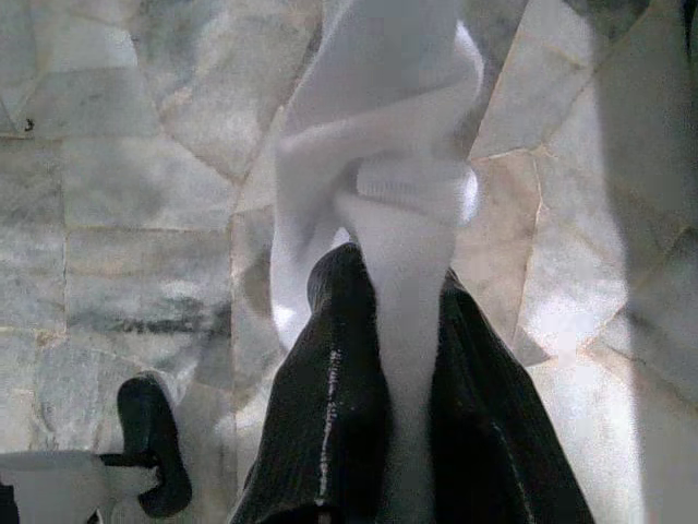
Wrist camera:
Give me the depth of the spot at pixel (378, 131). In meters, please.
around 0.083 m
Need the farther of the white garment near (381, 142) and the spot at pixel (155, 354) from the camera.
the spot at pixel (155, 354)
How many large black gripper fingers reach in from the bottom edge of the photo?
Two
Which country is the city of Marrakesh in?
Morocco
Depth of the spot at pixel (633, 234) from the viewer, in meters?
around 0.658 m
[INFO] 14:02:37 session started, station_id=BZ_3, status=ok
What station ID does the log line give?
The station ID is BZ_3.
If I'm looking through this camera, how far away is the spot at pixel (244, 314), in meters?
around 0.669 m
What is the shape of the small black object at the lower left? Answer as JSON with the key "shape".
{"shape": "elongated with rounded ends"}
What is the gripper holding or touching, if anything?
A piece of white cloth
